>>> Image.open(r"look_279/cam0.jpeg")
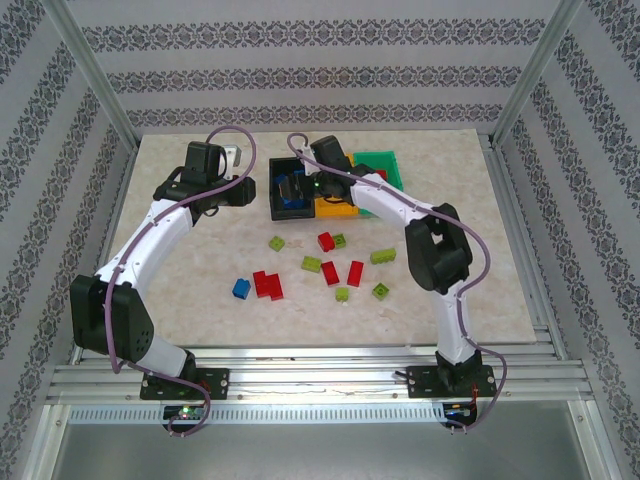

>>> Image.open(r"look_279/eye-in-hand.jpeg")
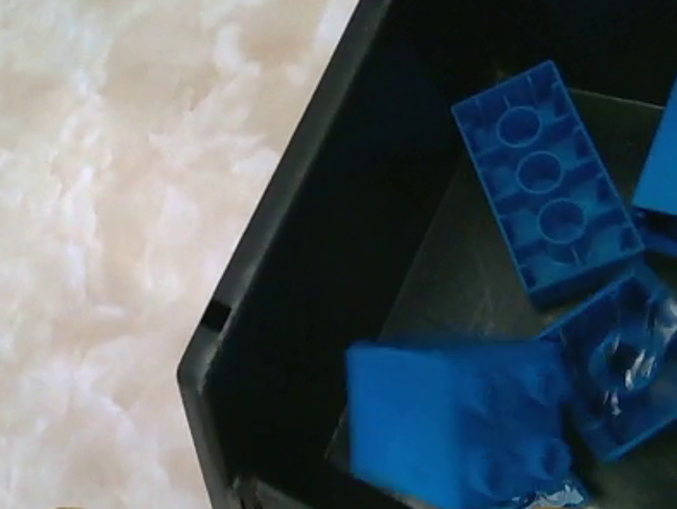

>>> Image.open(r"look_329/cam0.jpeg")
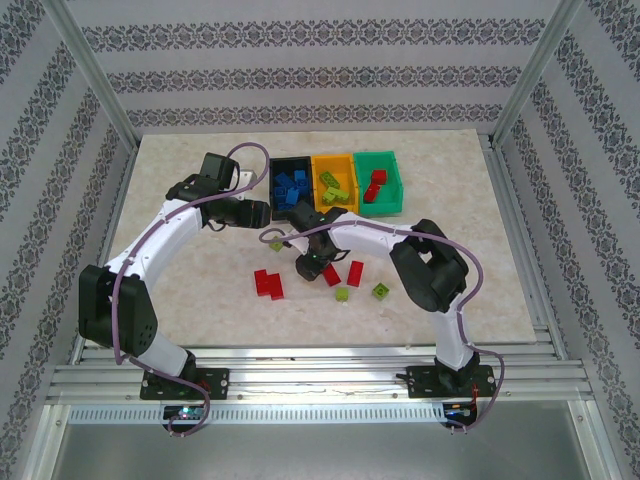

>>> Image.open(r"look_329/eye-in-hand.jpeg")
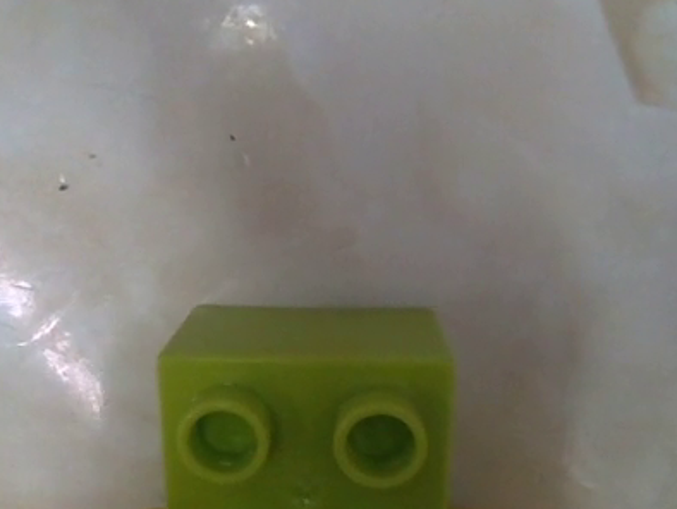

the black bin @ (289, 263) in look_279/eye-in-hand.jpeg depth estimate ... 17 cm.
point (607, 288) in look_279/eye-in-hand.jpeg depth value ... 18 cm.
